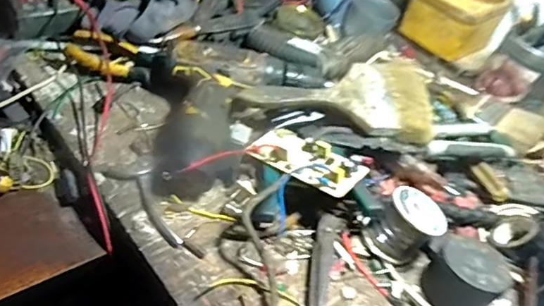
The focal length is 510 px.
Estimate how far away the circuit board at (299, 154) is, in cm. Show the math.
Edges: (257, 138), (355, 185)
Actual size ~ 10.6 cm
Size in pixels = sqrt((355 - 257)**2 + (185 - 138)**2) = 109 px
Distance = focal length * actual size / size in pixels = 510 * 10.6 / 109 = 49.6 cm
